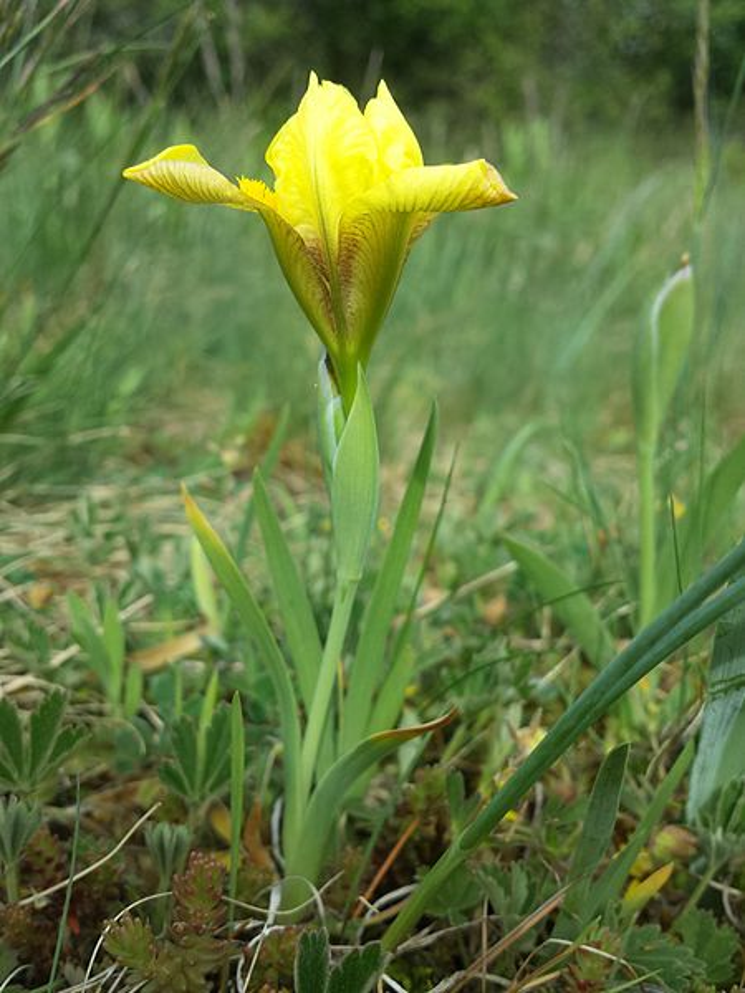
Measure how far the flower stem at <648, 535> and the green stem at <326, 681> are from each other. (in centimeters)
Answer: 9.0
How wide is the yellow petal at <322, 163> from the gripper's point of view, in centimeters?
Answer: 1.5
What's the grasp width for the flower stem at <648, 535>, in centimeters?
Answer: 0.3
